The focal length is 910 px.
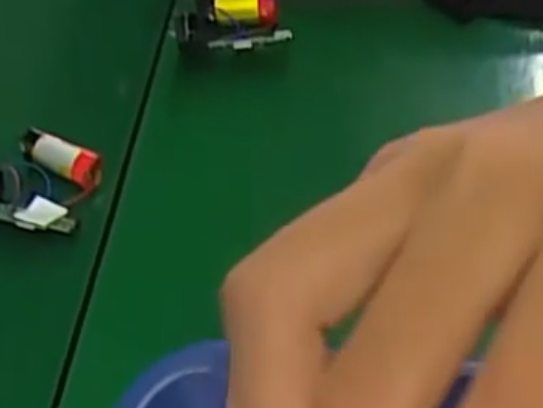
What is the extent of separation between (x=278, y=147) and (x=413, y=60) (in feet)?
0.311

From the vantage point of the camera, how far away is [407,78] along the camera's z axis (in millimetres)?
464

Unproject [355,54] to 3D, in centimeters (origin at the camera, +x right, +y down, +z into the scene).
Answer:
(4.2, -7.3, 45.5)

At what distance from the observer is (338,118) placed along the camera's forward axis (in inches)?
19.34

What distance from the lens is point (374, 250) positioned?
0.155 meters

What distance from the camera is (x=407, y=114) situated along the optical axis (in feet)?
1.590

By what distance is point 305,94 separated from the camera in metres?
0.478

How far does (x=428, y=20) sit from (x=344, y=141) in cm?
9.0

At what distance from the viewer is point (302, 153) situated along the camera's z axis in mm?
514

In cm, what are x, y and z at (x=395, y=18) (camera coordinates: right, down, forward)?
(6.0, -8.8, 44.4)

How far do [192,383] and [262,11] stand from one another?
20.1 centimetres

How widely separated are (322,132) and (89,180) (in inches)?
5.64

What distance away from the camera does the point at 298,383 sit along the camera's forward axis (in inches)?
5.95

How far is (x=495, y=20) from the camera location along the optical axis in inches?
17.16

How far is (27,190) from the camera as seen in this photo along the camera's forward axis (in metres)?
0.412

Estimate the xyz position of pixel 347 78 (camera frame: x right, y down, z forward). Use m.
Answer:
(0.039, -0.063, 0.466)
